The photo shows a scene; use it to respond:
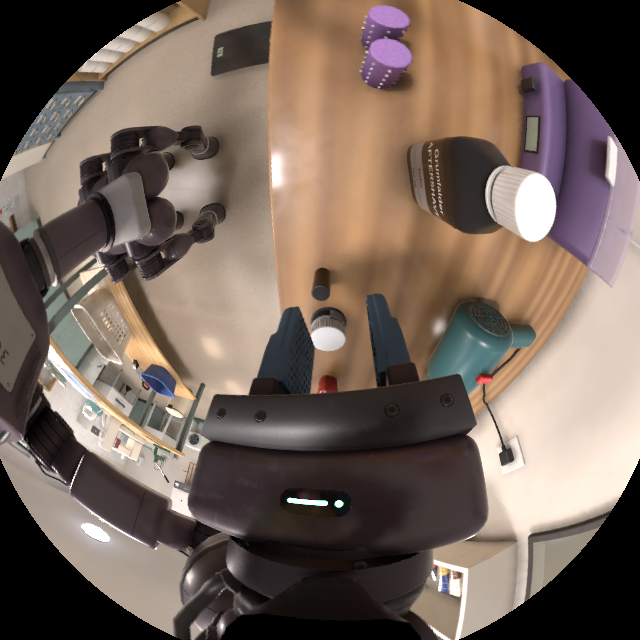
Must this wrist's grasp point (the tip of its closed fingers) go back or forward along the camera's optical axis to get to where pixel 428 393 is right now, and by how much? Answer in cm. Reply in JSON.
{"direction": "back", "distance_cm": 7.4}

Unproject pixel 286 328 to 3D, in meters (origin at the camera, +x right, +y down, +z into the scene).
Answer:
(-0.017, 0.004, 0.109)

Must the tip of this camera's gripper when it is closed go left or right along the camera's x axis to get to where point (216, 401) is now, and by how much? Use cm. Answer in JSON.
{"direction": "left", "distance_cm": 5.3}

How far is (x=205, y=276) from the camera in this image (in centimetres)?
113.5

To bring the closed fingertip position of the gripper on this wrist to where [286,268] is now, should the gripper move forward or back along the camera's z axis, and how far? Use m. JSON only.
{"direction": "forward", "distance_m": 0.080}

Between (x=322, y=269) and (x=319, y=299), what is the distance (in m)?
0.034

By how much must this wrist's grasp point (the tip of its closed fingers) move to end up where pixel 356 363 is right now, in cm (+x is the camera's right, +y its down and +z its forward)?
(4.3, 6.2, 17.6)

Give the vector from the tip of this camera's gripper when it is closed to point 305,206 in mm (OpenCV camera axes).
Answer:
(-24, -103, 37)

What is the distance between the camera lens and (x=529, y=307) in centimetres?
21.3

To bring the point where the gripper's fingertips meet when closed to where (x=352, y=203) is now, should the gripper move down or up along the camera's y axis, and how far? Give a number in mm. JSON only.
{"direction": "up", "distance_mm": 105}

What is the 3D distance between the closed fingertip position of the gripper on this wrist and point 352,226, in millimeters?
101

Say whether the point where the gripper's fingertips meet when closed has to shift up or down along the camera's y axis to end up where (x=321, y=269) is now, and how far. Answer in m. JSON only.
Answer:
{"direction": "up", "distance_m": 0.053}

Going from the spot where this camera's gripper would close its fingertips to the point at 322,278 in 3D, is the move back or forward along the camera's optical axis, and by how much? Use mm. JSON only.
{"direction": "forward", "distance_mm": 60}

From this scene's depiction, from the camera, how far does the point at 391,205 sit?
6.33 inches

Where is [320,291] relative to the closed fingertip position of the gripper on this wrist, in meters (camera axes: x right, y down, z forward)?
(-0.011, -0.028, 0.054)

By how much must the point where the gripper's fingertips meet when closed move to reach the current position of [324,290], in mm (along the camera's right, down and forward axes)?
(-7, -29, 53)

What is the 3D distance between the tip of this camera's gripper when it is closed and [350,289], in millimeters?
101

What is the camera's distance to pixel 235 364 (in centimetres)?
170.7

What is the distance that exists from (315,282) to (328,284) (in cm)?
1.2
